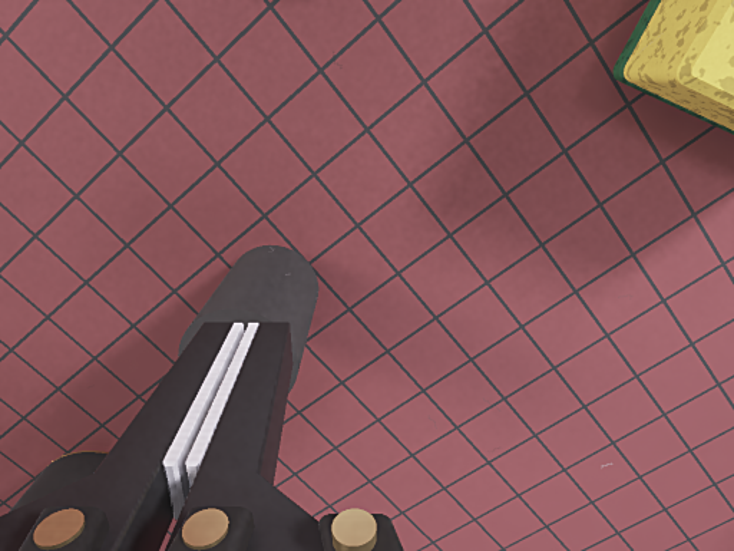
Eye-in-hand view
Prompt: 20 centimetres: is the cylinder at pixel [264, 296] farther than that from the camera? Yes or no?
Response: no

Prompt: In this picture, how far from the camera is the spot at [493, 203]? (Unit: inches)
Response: 6.3 inches

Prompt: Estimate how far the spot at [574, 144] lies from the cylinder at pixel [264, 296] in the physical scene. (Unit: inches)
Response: 4.0 inches

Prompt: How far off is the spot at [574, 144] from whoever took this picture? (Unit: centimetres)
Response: 15.3 centimetres

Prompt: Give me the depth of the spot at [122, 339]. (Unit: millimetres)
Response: 182 millimetres

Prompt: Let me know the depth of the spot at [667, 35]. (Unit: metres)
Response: 0.123 metres

